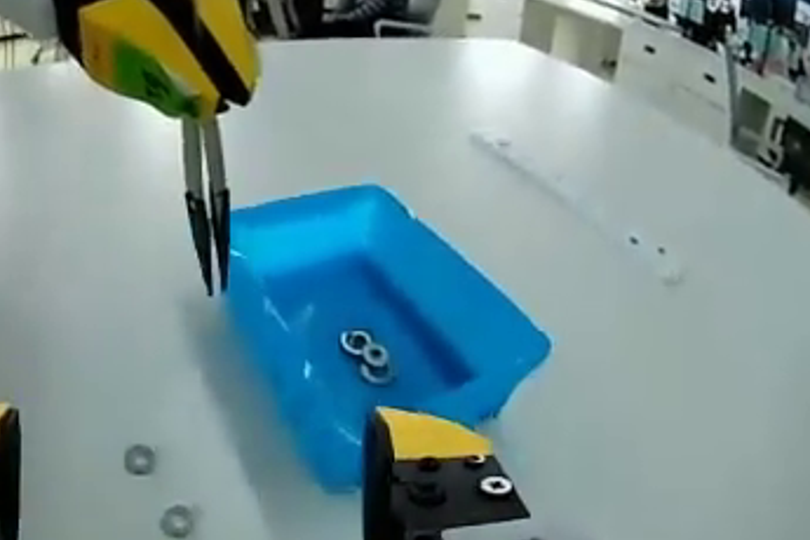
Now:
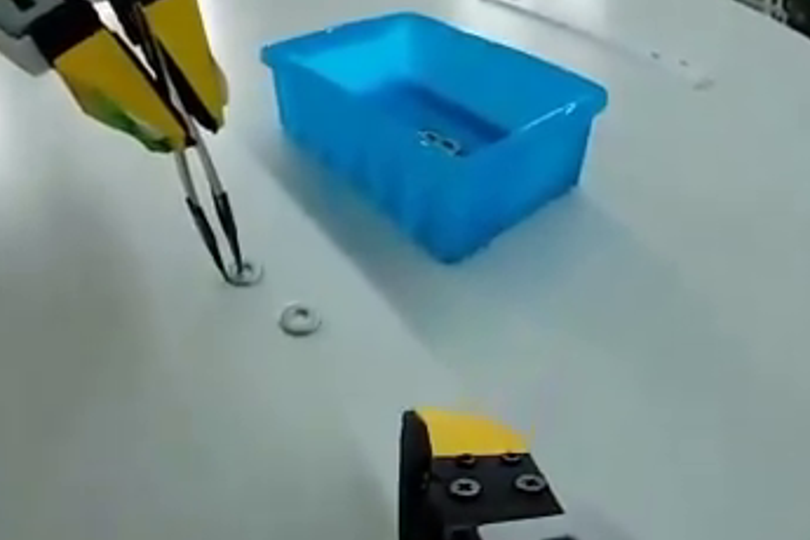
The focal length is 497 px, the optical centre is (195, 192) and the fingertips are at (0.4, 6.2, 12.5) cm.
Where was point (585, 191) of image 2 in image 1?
[507, 422]
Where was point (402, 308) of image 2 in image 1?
[275, 529]
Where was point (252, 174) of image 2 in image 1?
[173, 335]
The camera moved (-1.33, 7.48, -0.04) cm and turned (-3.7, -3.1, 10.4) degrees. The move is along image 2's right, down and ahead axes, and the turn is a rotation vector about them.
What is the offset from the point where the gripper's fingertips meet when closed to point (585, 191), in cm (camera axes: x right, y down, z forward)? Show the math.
Match in image 1: (507, 422)
Lens distortion: too large to triangulate
Estimated depth ≈ 19.7 cm
Right of the camera ≈ 20.0 cm
Down from the camera ≈ -0.1 cm
From the fingertips = (right, down, depth) - fingertips = (20.0, -0.1, 19.7) - (0.4, 6.2, 12.5) = (19.6, -6.3, 7.2) cm
Would the fingertips close on that exact spot? no
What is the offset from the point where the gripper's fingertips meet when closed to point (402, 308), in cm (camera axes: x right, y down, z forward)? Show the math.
Match in image 1: (275, 529)
Lens distortion: too large to triangulate
Estimated depth ≈ 17.5 cm
Right of the camera ≈ 7.9 cm
Down from the camera ≈ 4.4 cm
From the fingertips = (right, down, depth) - fingertips = (7.9, 4.4, 17.5) - (0.4, 6.2, 12.5) = (7.5, -1.8, 5.0) cm
Would the fingertips close on that exact spot? no
